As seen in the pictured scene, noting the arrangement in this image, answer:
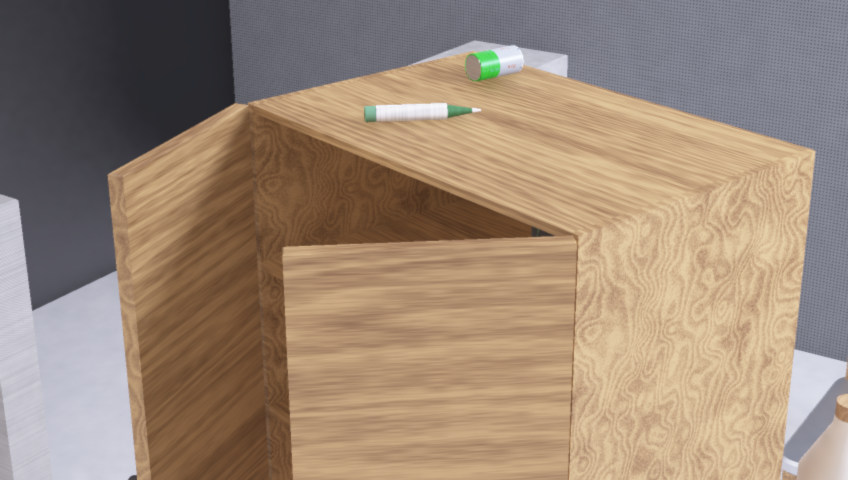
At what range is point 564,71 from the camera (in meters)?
4.29

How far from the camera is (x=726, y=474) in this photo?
3.866ft

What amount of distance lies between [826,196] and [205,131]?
3.08 m

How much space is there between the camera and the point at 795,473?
2740mm

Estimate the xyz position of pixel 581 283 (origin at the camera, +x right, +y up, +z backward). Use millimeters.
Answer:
(109, -30, -981)

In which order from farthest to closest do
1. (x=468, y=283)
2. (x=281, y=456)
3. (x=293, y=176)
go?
(x=281, y=456) > (x=293, y=176) > (x=468, y=283)

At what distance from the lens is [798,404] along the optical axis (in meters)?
3.88

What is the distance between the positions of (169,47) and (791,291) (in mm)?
3823

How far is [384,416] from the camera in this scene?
3.252 ft

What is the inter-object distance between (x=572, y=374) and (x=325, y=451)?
0.18 meters

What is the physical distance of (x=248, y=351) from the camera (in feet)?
4.32

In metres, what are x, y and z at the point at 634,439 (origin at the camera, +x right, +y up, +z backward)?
(0.160, -0.152, -1.077)

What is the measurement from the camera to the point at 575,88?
128.9cm

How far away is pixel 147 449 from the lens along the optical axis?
1172 millimetres

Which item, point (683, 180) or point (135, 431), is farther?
point (135, 431)

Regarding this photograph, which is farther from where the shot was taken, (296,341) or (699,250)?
(699,250)

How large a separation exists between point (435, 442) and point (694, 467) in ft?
0.84
